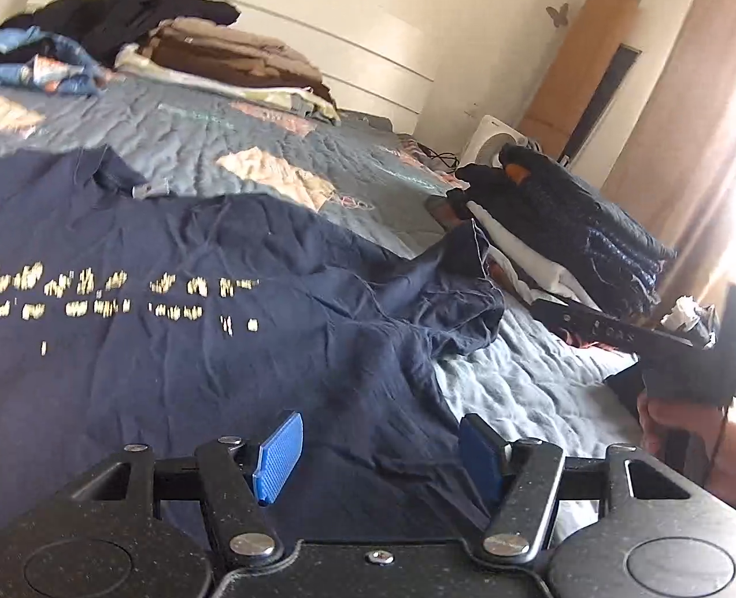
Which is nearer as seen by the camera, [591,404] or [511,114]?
[591,404]

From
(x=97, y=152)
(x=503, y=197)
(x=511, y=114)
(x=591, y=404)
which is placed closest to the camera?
(x=97, y=152)

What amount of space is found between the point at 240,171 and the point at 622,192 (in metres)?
1.534

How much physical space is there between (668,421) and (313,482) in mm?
244

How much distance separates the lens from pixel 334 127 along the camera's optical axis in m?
1.308

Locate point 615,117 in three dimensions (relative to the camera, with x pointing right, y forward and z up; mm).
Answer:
(1105, 1598, 831)

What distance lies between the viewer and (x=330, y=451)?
25.5cm

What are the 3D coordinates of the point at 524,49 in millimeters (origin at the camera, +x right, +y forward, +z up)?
(783, 1836, 1278)

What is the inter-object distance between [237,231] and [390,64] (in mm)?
1530

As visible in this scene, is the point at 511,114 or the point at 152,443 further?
the point at 511,114

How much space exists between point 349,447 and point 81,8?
1.388 meters

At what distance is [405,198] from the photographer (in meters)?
0.912

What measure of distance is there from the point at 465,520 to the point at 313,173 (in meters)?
0.696

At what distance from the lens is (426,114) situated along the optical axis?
1.853 m

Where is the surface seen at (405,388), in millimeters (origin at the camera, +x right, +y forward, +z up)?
(28, 328, -68)

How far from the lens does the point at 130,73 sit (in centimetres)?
94.1

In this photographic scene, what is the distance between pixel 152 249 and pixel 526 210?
613 millimetres

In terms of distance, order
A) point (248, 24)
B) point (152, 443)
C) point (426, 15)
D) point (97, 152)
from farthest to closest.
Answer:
1. point (426, 15)
2. point (248, 24)
3. point (97, 152)
4. point (152, 443)

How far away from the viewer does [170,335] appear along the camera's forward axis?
27.5 centimetres

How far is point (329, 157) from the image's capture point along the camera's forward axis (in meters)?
0.959

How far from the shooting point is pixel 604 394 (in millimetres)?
507

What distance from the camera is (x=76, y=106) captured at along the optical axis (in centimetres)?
60.5

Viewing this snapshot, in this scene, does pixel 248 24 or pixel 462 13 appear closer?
pixel 248 24
